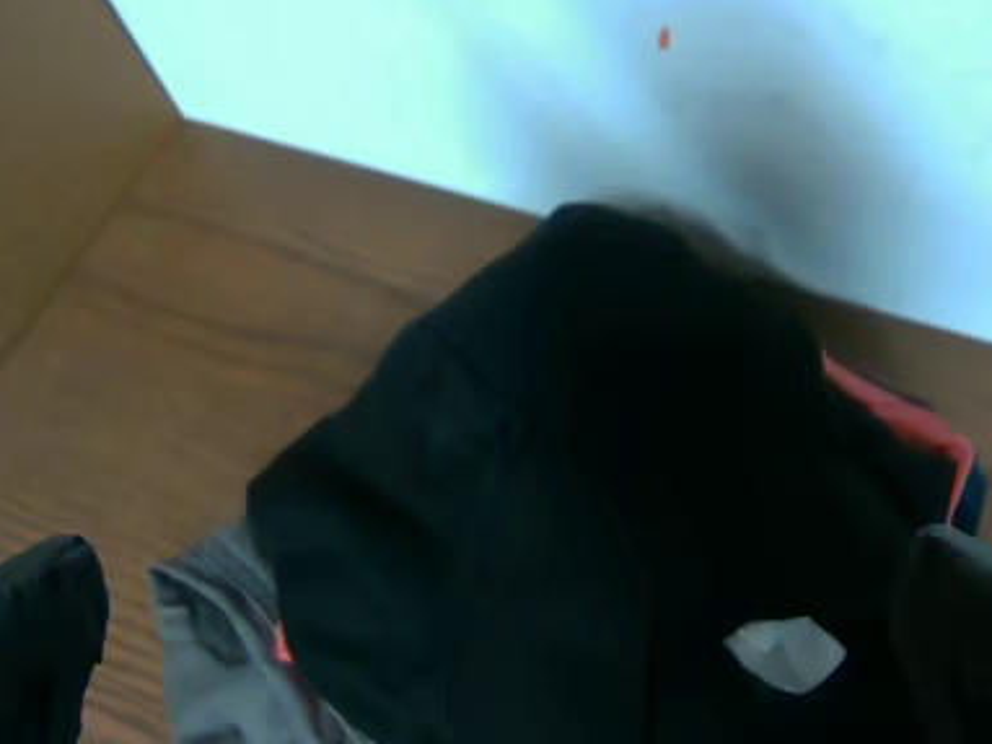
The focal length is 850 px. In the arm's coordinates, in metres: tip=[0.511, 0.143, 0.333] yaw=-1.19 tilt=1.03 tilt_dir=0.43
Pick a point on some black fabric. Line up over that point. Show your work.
Black fabric: at (594, 486)
Where the gripper would land: below the picture
Offset right in the picture ≈ 0.018 m
Offset up in the picture ≈ 0.074 m
Picture right, in the arm's axes = (cos(yaw), sin(yaw)) = (cos(-1.19), sin(-1.19)) = (0.372, -0.928)
Picture up, in the arm's axes = (-sin(yaw), cos(yaw)) = (0.928, 0.372)
Move = offset right * picture right + offset up * picture up = 0.018 * (0.372, -0.928) + 0.074 * (0.928, 0.372) = (0.075, 0.011) m
Goal = tip + move = (0.511, 0.143) + (0.075, 0.011) = (0.586, 0.154) m
Length of the move = sqrt(0.075^2 + 0.011^2) = 0.076 m
Lined up before the move (within 0.02 m)? 0.076 >= 0.02, so no
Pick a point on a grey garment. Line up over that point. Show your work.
Grey garment: at (244, 701)
Where the gripper would land: below the picture
Offset right in the picture ≈ -0.115 m
Offset up in the picture ≈ 0.012 m
Picture right, in the arm's axes = (cos(yaw), sin(yaw)) = (cos(-1.19), sin(-1.19)) = (0.372, -0.928)
Picture up, in the arm's axes = (-sin(yaw), cos(yaw)) = (0.928, 0.372)
Move = offset right * picture right + offset up * picture up = -0.115 * (0.372, -0.928) + 0.012 * (0.928, 0.372) = (-0.032, 0.111) m
Goal = tip + move = (0.511, 0.143) + (-0.032, 0.111) = (0.479, 0.254) m
Length of the move = sqrt((-0.032)^2 + 0.111^2) = 0.116 m
Lined up before the move (within 0.02 m)? 0.116 >= 0.02, so no
